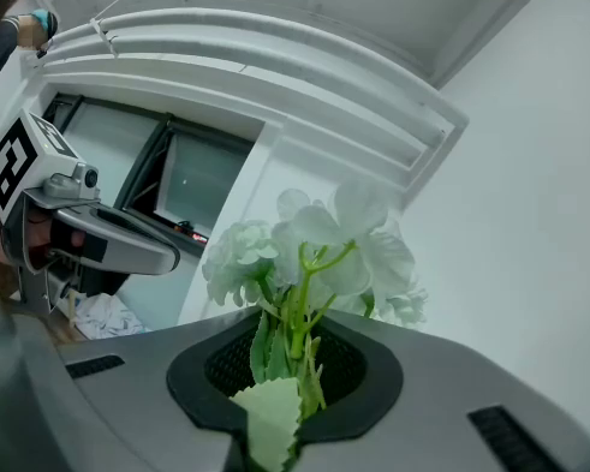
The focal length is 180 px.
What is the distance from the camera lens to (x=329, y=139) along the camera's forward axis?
3.568 feet

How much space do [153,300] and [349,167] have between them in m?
1.80

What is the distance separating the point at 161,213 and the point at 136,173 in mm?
413

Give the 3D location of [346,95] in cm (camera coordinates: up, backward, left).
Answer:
(77.8, -82.0, -29.9)

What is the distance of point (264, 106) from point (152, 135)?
994mm

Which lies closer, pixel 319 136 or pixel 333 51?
pixel 333 51

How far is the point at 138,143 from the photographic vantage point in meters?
1.21

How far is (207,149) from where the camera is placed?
1.36 meters

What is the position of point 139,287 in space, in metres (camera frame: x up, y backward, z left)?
(-0.466, -1.222, 1.275)

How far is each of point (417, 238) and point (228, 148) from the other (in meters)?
1.45

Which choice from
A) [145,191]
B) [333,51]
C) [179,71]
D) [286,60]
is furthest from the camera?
[145,191]

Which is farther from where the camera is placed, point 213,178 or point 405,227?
point 213,178

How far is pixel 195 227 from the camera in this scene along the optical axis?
4.655 feet

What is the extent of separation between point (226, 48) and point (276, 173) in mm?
834

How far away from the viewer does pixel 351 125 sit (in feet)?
3.44

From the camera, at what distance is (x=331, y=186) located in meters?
1.06

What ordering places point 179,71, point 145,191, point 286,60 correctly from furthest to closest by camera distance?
point 145,191 > point 179,71 > point 286,60

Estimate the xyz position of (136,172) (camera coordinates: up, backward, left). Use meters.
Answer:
(0.468, -1.090, 1.253)

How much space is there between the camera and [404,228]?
1.03 m

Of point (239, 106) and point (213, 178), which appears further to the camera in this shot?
point (213, 178)

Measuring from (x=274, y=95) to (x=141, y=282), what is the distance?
1.77m

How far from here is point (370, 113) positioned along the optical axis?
0.97 m

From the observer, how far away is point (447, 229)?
69.8cm
